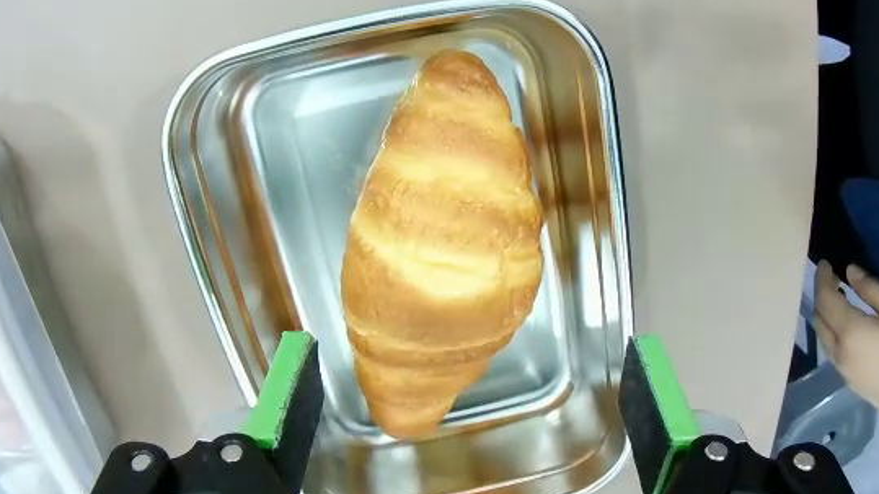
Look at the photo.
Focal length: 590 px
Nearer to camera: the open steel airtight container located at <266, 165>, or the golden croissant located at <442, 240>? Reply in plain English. In the comparison between the open steel airtight container located at <266, 165> and the golden croissant located at <442, 240>, the closer to the camera is the golden croissant.
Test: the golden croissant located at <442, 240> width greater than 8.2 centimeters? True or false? False
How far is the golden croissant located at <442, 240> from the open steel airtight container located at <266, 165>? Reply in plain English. The distance of the golden croissant located at <442, 240> from the open steel airtight container located at <266, 165> is about 76 millimeters.
